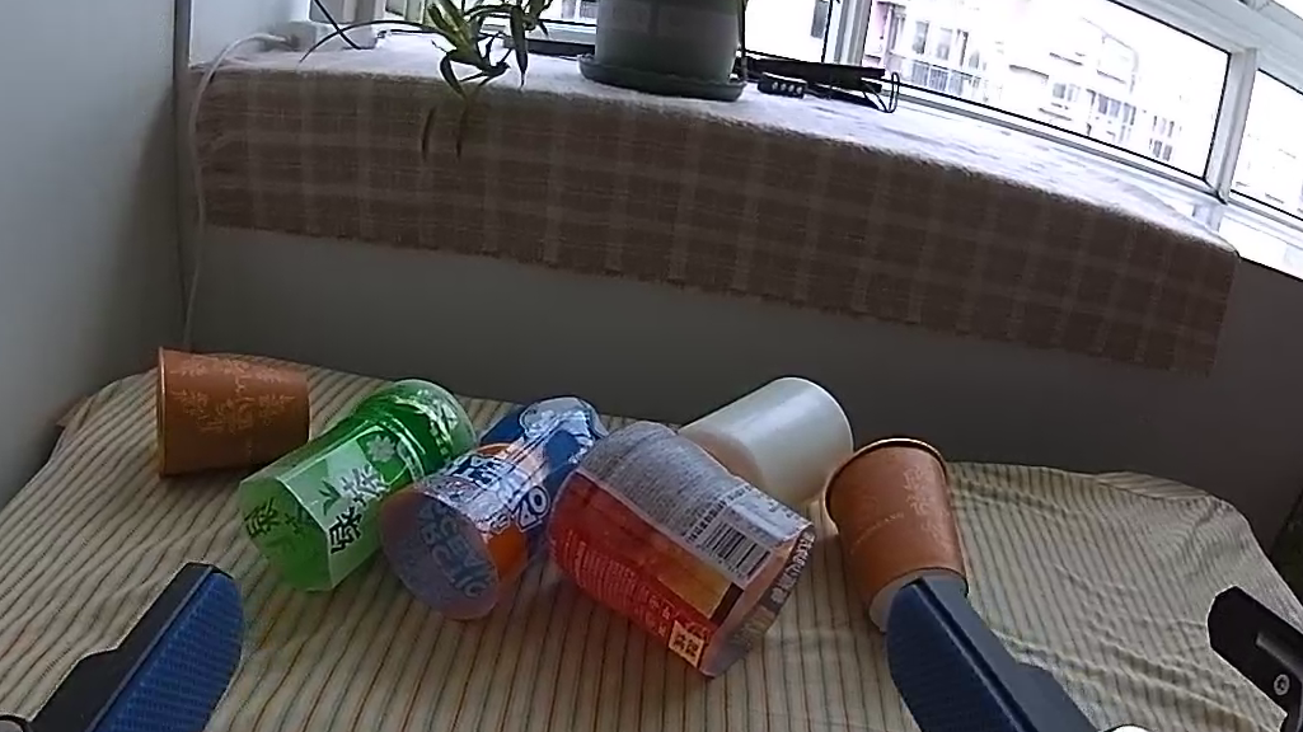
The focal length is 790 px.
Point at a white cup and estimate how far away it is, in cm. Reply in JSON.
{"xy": [769, 437], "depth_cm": 37.7}
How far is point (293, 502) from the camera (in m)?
0.31
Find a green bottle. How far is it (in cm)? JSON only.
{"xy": [351, 487], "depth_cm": 32.7}
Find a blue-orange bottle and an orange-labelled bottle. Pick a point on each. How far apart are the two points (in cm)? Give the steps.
Blue-orange bottle: pixel (486, 524), depth: about 31.1 cm
Orange-labelled bottle: pixel (670, 554), depth: about 29.8 cm
Difference in the image plane: about 7.4 cm
Depth difference = 31.1 - 29.8 = 1.3 cm
Distance = sqrt(difference in the image plane^2 + depth difference^2) = sqrt(7.4^2 + 1.3^2) = 7.5 cm
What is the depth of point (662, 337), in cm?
59.3
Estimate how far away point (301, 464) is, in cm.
32.1
